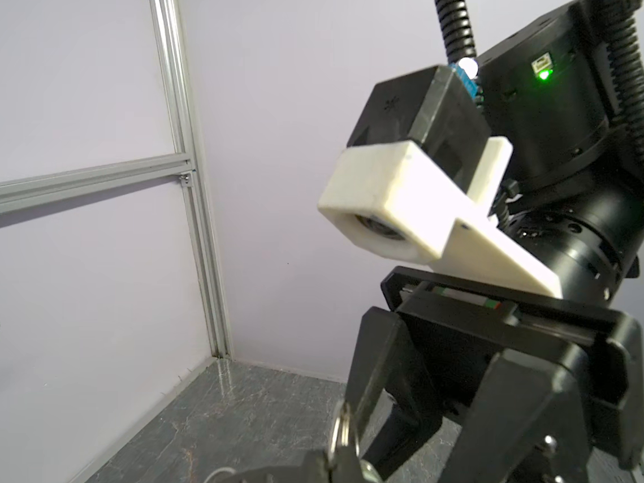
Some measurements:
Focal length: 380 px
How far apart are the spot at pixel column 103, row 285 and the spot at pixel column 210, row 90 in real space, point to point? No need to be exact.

15 in

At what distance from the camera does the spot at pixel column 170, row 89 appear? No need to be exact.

28 in

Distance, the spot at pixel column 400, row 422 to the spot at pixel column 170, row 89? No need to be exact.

27 in

